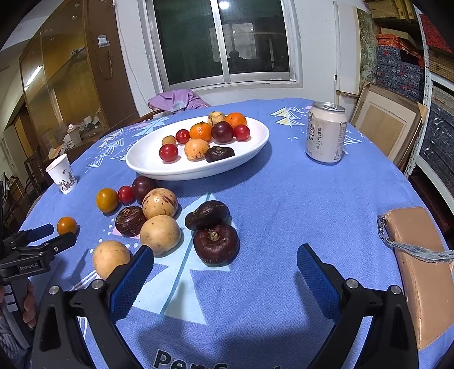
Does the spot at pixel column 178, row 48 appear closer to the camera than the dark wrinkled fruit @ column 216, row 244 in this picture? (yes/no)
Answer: No.
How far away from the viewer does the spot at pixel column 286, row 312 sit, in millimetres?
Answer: 109
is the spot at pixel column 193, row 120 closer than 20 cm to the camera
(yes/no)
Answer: No.
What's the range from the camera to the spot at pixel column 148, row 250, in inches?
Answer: 3.9
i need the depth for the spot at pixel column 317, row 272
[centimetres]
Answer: 7.8
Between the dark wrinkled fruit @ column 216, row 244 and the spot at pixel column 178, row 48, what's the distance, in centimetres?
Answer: 162.9
